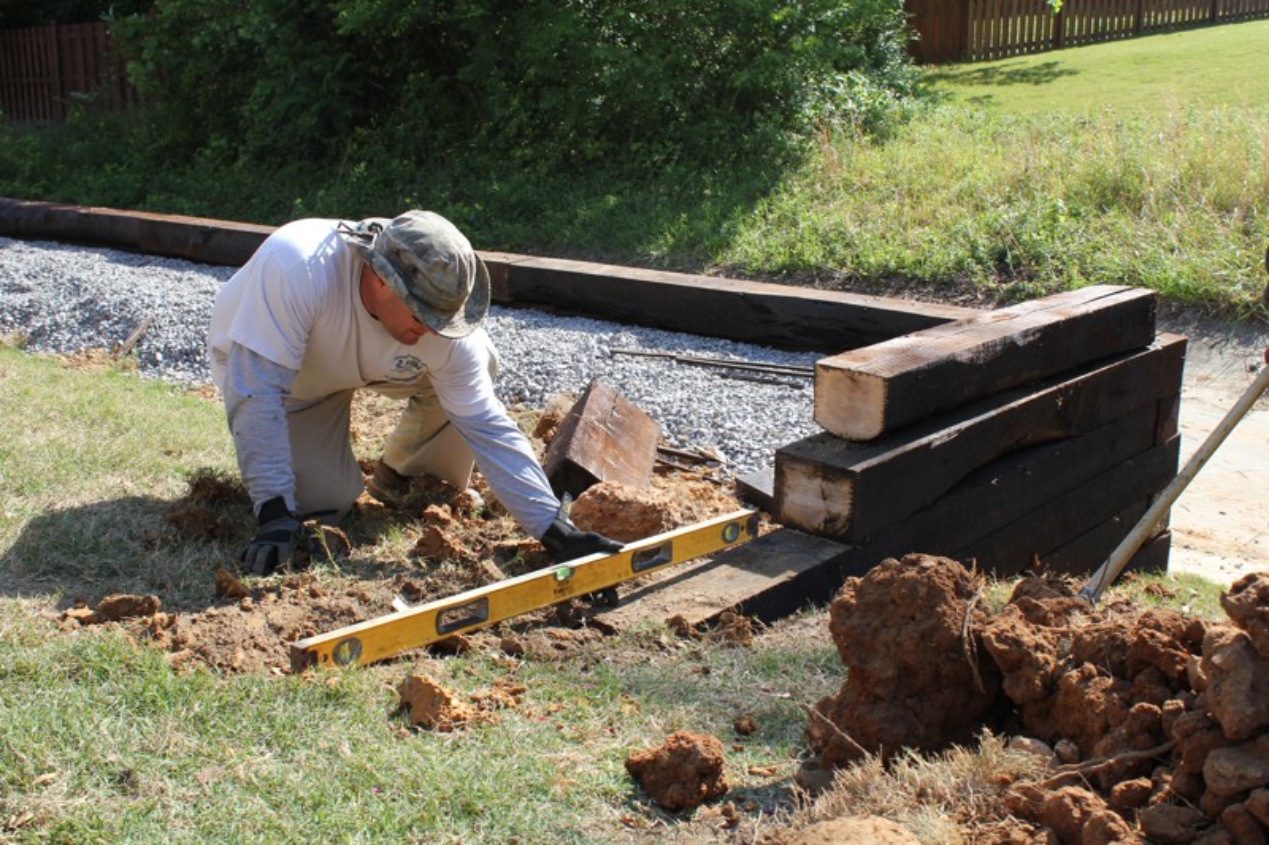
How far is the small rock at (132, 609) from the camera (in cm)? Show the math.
Edges: (95, 607), (161, 607)
Physical size ≈ 19.2 cm
Size in pixels = 161 - 95 = 66 px
Focal length ≈ 1310 px
Distance = focal length · physical size / size in pixels = 1310 · 19.2 / 66 = 381.1 cm
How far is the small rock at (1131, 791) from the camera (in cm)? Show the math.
Edges: (1109, 799), (1153, 790)
Physical size ≈ 8.8 cm
Size in pixels = √((1153 - 1109)² + (799 - 790)²) = 45 px
Distance = focal length · physical size / size in pixels = 1310 · 8.8 / 45 = 256.2 cm
